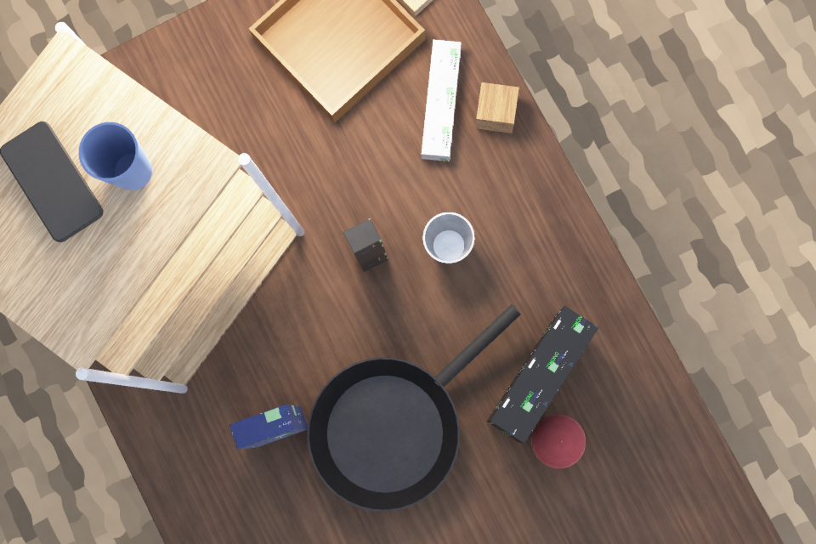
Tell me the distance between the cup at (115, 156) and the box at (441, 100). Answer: 0.67 metres
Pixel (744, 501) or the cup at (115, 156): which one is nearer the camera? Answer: the cup at (115, 156)
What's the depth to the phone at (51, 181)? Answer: 1.39 metres
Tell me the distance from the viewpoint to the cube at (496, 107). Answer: 1.86 metres
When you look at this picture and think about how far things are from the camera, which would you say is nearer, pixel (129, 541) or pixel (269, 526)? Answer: pixel (269, 526)
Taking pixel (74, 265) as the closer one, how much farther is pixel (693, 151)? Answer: 1.29 metres
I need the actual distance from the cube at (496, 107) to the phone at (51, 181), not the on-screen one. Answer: 0.76 metres
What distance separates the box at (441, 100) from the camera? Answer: 1.89 metres
